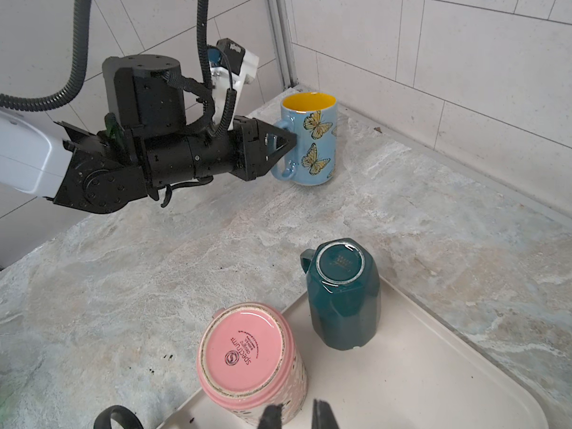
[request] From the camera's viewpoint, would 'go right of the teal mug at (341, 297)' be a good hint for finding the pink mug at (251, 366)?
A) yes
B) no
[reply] B
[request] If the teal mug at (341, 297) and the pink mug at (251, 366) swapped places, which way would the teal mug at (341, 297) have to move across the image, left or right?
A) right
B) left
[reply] B
